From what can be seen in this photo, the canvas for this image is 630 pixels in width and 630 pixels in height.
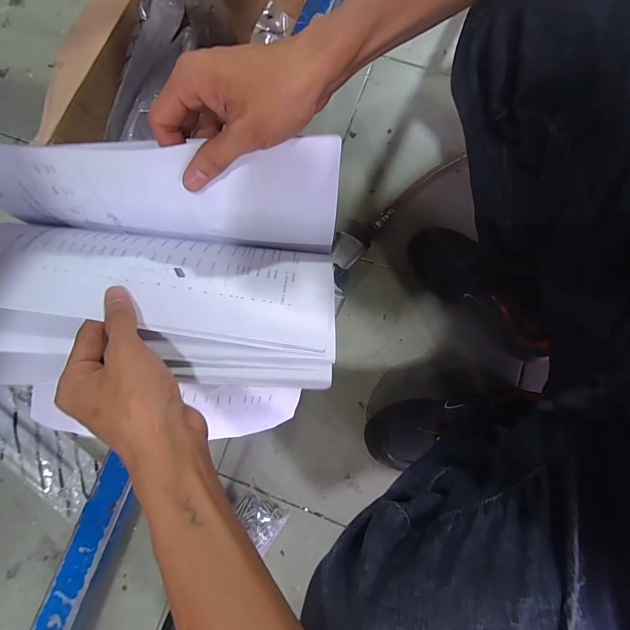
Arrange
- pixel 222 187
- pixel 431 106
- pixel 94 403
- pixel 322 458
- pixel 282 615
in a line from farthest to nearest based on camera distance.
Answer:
1. pixel 431 106
2. pixel 322 458
3. pixel 222 187
4. pixel 94 403
5. pixel 282 615

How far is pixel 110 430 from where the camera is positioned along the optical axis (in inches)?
8.08

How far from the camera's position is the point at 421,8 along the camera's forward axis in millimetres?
199

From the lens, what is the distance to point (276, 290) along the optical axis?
285 mm

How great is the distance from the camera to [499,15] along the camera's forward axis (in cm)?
21.7

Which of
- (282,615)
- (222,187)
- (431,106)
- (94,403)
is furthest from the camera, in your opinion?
(431,106)

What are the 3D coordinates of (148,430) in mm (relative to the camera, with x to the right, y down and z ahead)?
(-95, 64, 201)

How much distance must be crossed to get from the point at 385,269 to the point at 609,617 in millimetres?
459

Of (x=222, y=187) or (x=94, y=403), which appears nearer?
(x=94, y=403)

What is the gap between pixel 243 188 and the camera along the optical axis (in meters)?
0.27

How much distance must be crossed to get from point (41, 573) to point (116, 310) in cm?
52.9

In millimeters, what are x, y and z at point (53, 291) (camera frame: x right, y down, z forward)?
(-199, -19, 256)

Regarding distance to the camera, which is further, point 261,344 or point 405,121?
point 405,121

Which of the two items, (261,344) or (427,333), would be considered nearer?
(261,344)

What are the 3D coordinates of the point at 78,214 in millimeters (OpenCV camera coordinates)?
(-205, -87, 285)

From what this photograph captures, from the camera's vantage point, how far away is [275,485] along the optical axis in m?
0.56

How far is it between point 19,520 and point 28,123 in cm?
67.5

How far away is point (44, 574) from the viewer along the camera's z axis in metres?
0.52

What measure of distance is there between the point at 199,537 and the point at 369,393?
0.42 m

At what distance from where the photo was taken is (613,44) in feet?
0.67

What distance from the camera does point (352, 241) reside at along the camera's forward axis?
57.6 cm

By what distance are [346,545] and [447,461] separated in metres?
0.12

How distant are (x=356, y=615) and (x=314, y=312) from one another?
0.18m
